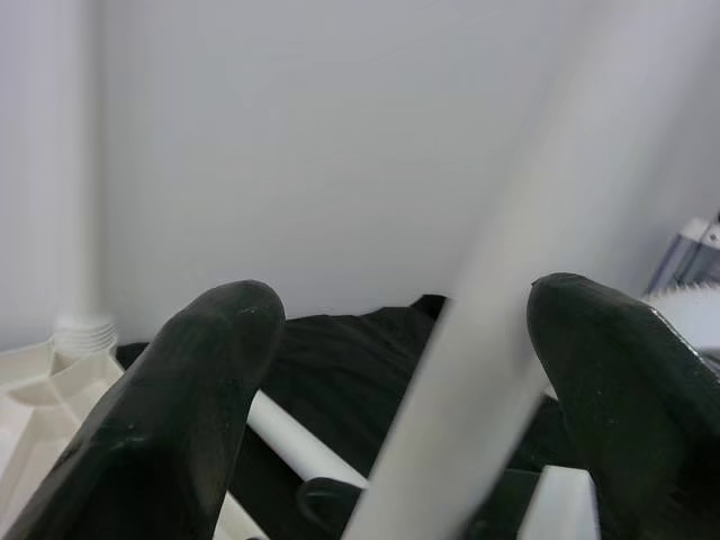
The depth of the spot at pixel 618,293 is 78 millimeters.
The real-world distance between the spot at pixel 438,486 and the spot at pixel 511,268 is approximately 57 millimeters.
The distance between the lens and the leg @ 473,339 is 108 millimeters.
